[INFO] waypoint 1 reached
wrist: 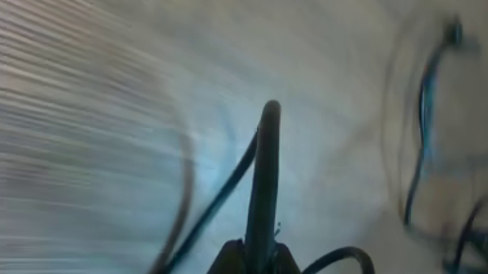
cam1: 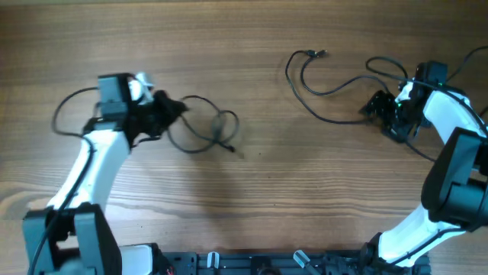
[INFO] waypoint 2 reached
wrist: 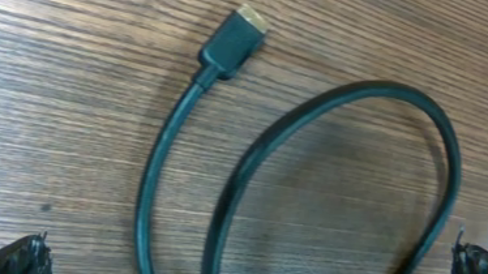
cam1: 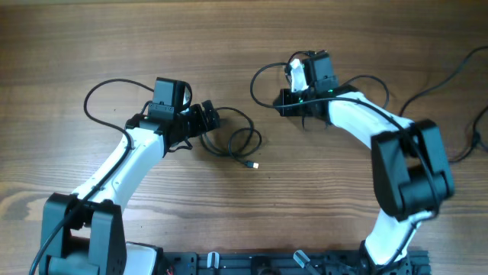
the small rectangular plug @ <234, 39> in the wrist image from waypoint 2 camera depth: 147 mm.
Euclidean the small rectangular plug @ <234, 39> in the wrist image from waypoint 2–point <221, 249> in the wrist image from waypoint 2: 81 mm.
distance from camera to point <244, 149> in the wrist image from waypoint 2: 165 mm.
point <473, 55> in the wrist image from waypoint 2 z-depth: 201 mm.
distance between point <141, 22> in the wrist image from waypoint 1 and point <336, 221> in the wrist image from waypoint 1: 220 mm.
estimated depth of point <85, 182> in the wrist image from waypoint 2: 145 mm.
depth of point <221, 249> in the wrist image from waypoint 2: 168 mm.
